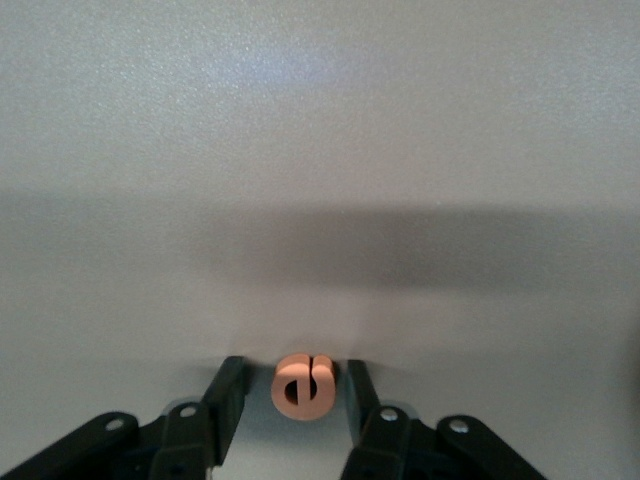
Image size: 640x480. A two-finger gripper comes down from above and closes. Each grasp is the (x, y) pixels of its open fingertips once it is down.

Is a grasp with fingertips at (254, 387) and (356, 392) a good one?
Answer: Yes

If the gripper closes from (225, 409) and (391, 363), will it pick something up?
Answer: Yes

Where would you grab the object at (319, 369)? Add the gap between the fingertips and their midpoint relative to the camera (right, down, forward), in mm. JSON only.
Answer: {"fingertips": [[247, 383], [363, 387]], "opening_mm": 47, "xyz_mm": [-7, 58, 155]}

